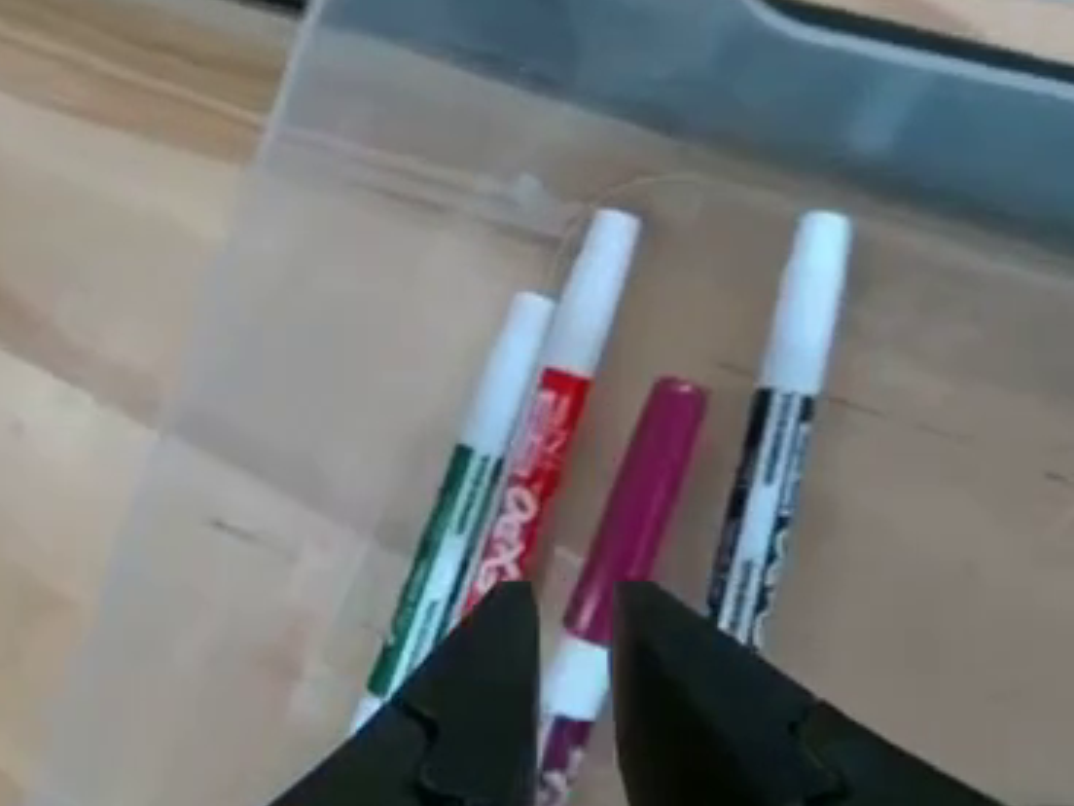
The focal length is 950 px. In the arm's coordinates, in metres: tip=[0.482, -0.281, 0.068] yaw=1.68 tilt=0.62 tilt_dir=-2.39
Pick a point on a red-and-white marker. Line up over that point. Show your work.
Red-and-white marker: at (558, 404)
Going straight down, the gripper lands at: (696, 599)
Offset right in the image: about -0.020 m
Offset up in the image: about 0.034 m
Image right, in the arm's axes = (cos(yaw), sin(yaw)) = (cos(1.68), sin(1.68)) = (-0.109, 0.994)
Image up, in the arm's axes = (-sin(yaw), cos(yaw)) = (-0.994, -0.109)
Move = offset right * image right + offset up * image up = -0.020 * (-0.109, 0.994) + 0.034 * (-0.994, -0.109) = (-0.032, -0.024) m
Goal = tip + move = (0.482, -0.281) + (-0.032, -0.024) = (0.450, -0.305) m
Length of the move = sqrt((-0.032)^2 + (-0.024)^2) = 0.040 m
Lined up before the move (within 0.02 m)? 0.040 >= 0.02, so no
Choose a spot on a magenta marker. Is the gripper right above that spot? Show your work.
Magenta marker: at (640, 500)
Going straight down, the gripper lands at: (696, 599)
Offset right in the image: about -0.006 m
Offset up in the image: about 0.017 m
Image right, in the arm's axes = (cos(yaw), sin(yaw)) = (cos(1.68), sin(1.68)) = (-0.109, 0.994)
Image up, in the arm's axes = (-sin(yaw), cos(yaw)) = (-0.994, -0.109)
Move = offset right * image right + offset up * image up = -0.006 * (-0.109, 0.994) + 0.017 * (-0.994, -0.109) = (-0.016, -0.008) m
Goal = tip + move = (0.482, -0.281) + (-0.016, -0.008) = (0.466, -0.289) m
Length of the move = sqrt((-0.016)^2 + (-0.008)^2) = 0.018 m
Lined up (within 0.02 m)? 0.018 < 0.02, so yes
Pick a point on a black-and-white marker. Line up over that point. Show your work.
Black-and-white marker: at (783, 404)
Going straight down, the gripper lands at: (696, 599)
Offset right in the image: about 0.017 m
Offset up in the image: about 0.032 m
Image right, in the arm's axes = (cos(yaw), sin(yaw)) = (cos(1.68), sin(1.68)) = (-0.109, 0.994)
Image up, in the arm's axes = (-sin(yaw), cos(yaw)) = (-0.994, -0.109)
Move = offset right * image right + offset up * image up = 0.017 * (-0.109, 0.994) + 0.032 * (-0.994, -0.109) = (-0.034, 0.013) m
Goal = tip + move = (0.482, -0.281) + (-0.034, 0.013) = (0.448, -0.268) m
Length of the move = sqrt((-0.034)^2 + 0.013^2) = 0.036 m
Lined up before the move (within 0.02 m)? 0.036 >= 0.02, so no
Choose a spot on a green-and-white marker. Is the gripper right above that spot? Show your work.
Green-and-white marker: at (450, 535)
Going straight down, the gripper lands at: (696, 599)
Offset right in the image: about -0.041 m
Offset up in the image: about 0.012 m
Image right, in the arm's axes = (cos(yaw), sin(yaw)) = (cos(1.68), sin(1.68)) = (-0.109, 0.994)
Image up, in the arm's axes = (-sin(yaw), cos(yaw)) = (-0.994, -0.109)
Move = offset right * image right + offset up * image up = -0.041 * (-0.109, 0.994) + 0.012 * (-0.994, -0.109) = (-0.007, -0.042) m
Goal = tip + move = (0.482, -0.281) + (-0.007, -0.042) = (0.475, -0.323) m
Length of the move = sqrt((-0.007)^2 + (-0.042)^2) = 0.043 m
Lined up (within 0.02 m)? 0.043 >= 0.02, so no
